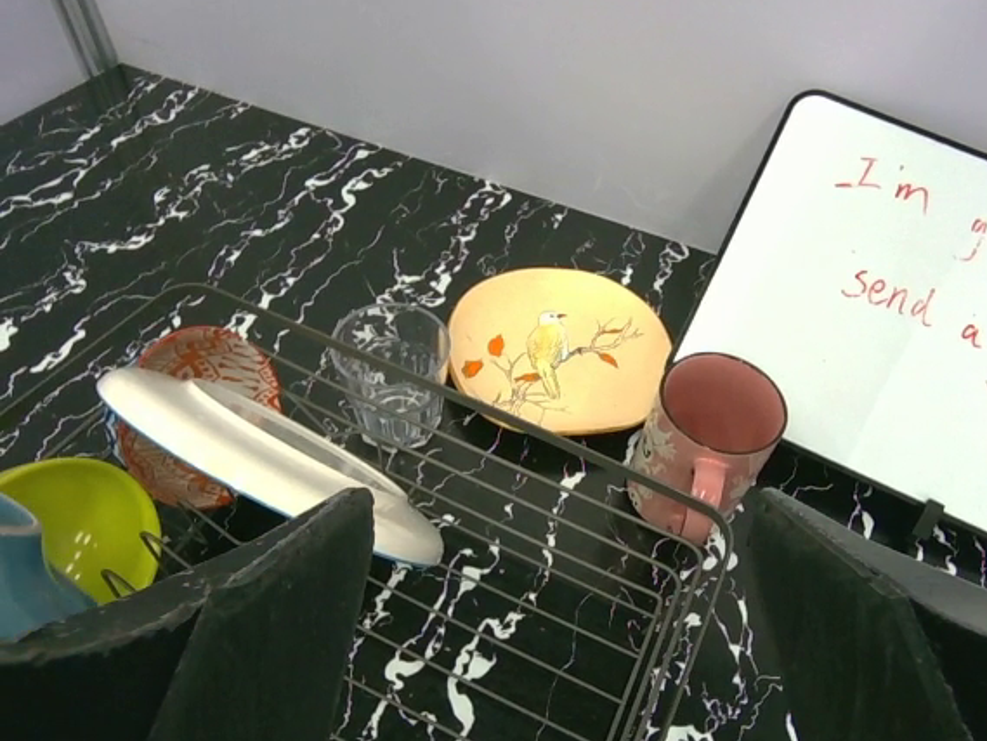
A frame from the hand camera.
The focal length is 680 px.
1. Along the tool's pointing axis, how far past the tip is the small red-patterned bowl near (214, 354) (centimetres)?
23.7 centimetres
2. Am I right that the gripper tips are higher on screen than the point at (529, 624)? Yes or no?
yes
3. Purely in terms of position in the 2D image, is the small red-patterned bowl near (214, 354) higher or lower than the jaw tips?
higher
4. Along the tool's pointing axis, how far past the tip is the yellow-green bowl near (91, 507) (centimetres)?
13.2 centimetres
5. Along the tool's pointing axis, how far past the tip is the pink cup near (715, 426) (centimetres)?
21.7 centimetres
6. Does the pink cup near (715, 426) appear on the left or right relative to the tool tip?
right
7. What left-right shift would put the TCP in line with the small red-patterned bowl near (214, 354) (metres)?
0.226 metres left
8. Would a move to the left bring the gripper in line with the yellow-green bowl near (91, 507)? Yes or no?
yes
